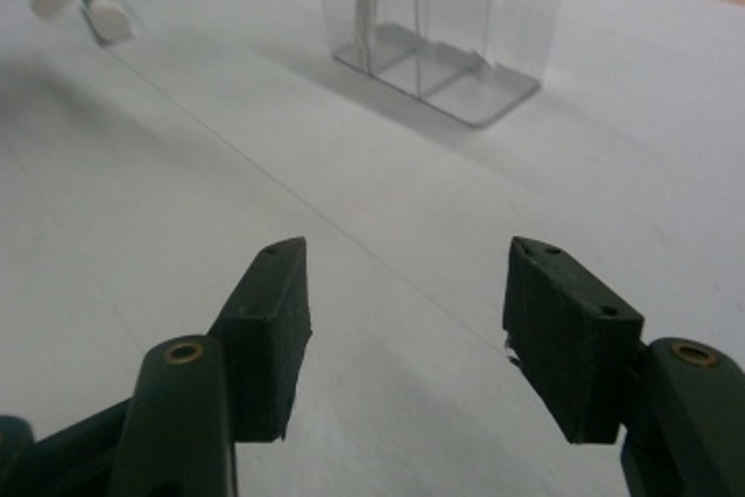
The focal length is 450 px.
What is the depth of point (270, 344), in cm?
7.2
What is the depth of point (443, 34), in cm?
21.0
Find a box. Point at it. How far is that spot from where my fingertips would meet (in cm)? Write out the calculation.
Where the fingertips would meet: pixel (403, 274), depth ~ 11.2 cm
Box: pixel (448, 52), depth ~ 21.4 cm
Ahead = object depth - fingertip depth = 21.4 - 11.2 = 10.2 cm
Right of the fingertips ~ 3.0 cm
Down from the fingertips ~ -10.0 cm
Distance = sqrt(ahead**2 + right**2 + down**2) = sqrt(10.2**2 + 3.0**2 + (-10.0)**2) = 14.6 cm
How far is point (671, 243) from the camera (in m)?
0.18
